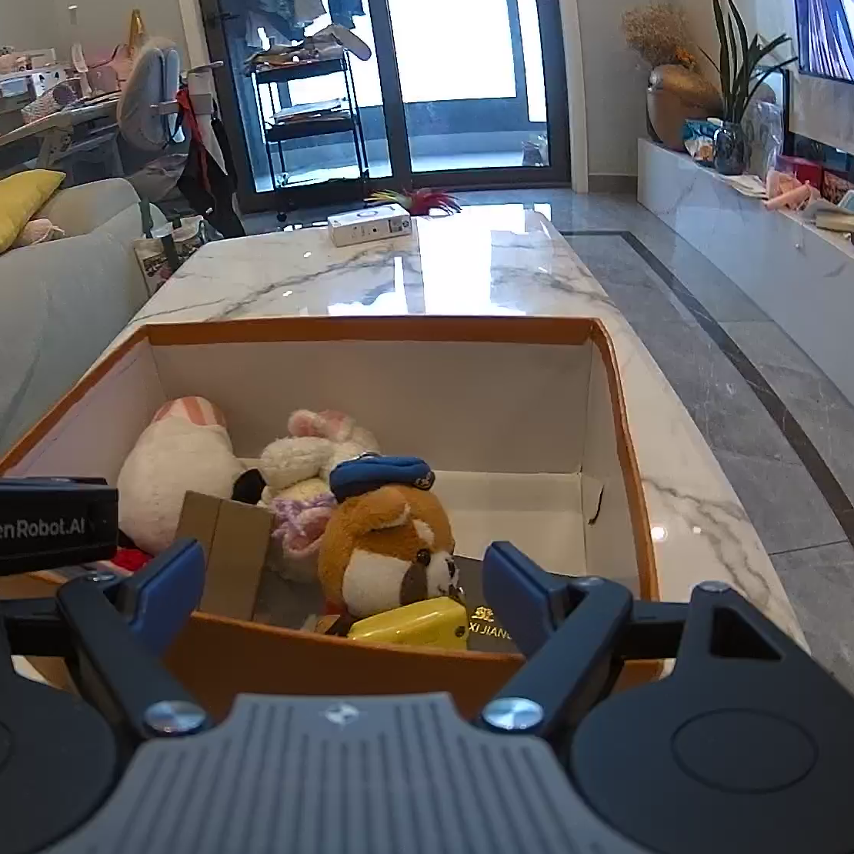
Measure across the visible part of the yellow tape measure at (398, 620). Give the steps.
Actual span ~ 4.0 cm
Opposite edges: (361, 619), (467, 624)
Span in pixels = sqrt((467 - 361)**2 + (624 - 619)**2) = 106 px
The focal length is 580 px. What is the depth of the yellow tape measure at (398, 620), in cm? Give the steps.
Distance from the camera = focal length * actual span / span in pixels = 580 * 4.0 / 106 = 21.9 cm
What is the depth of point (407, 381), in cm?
35.5
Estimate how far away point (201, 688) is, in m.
0.186
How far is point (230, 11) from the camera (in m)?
2.327
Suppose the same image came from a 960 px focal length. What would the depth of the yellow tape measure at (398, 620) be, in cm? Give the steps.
Distance from the camera = focal length * actual span / span in pixels = 960 * 4.0 / 106 = 36.2 cm
